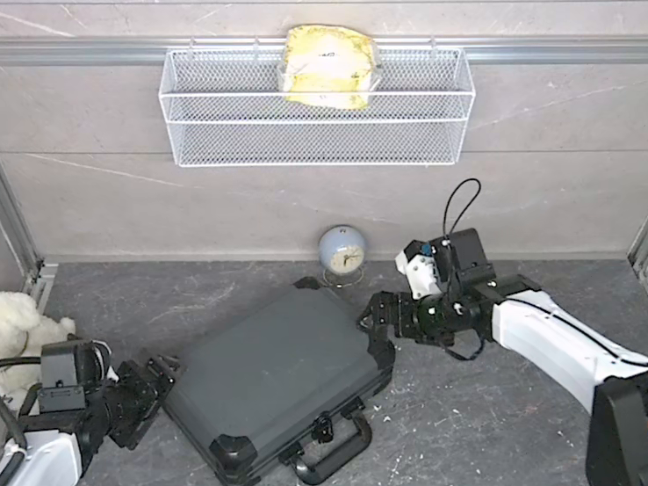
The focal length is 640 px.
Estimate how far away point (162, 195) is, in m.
1.160
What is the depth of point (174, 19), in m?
0.917
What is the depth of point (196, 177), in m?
1.125
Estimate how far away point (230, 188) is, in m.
1.159
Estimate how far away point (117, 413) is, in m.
0.768
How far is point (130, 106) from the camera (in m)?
1.014
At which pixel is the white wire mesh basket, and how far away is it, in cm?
(212, 112), 90.6 cm
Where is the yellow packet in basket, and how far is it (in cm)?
(327, 67), 87.7 cm
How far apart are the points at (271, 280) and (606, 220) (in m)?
0.637
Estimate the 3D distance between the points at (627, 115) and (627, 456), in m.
0.710
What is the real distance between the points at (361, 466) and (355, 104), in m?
0.526
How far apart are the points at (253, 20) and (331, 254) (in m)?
0.415
